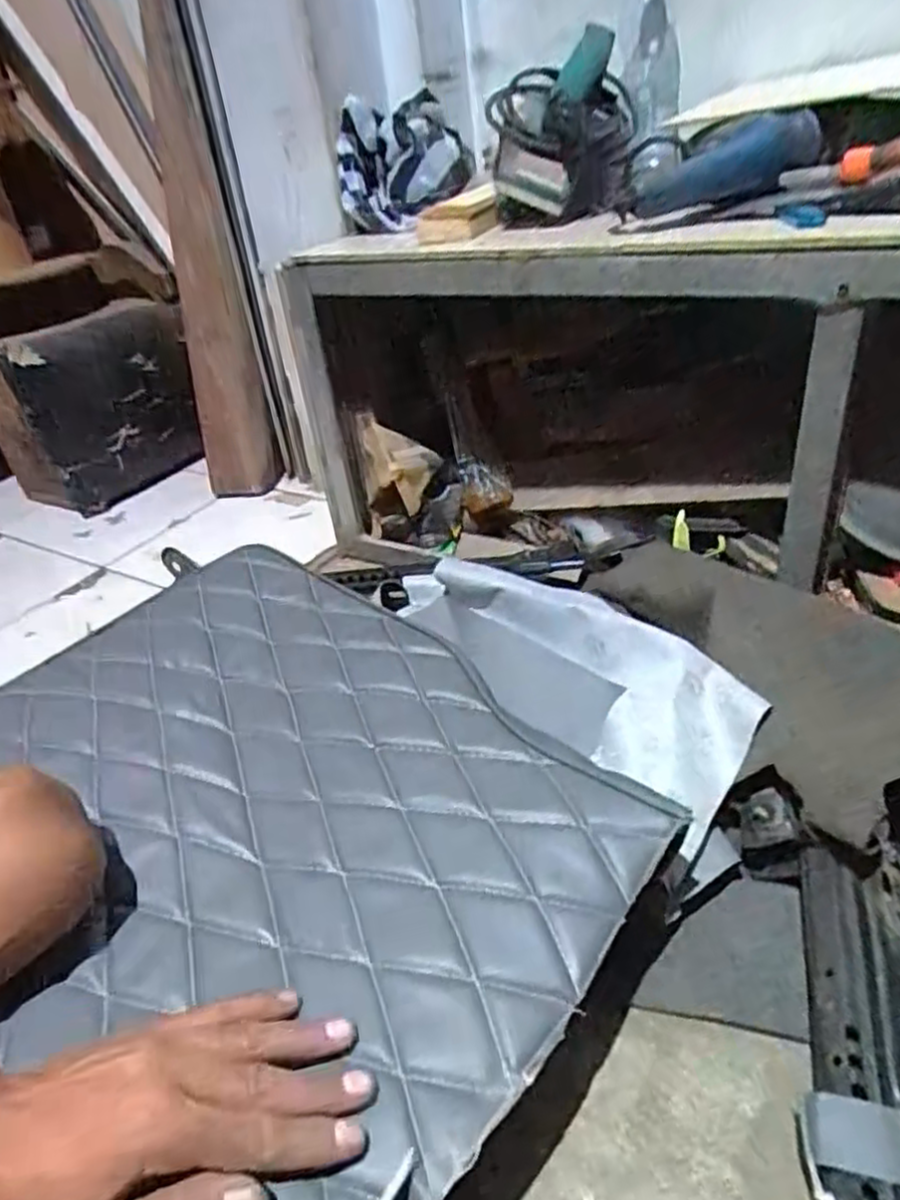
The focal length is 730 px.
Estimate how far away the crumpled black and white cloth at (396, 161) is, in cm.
91.3
